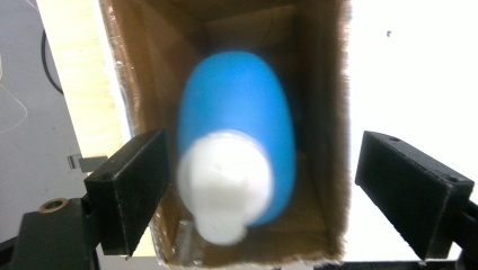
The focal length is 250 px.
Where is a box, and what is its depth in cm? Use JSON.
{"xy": [165, 33], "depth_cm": 15.1}
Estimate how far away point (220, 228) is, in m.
0.098
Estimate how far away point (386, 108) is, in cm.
24.8
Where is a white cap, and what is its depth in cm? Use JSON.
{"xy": [224, 173], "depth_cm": 9.1}
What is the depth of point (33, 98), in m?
1.062
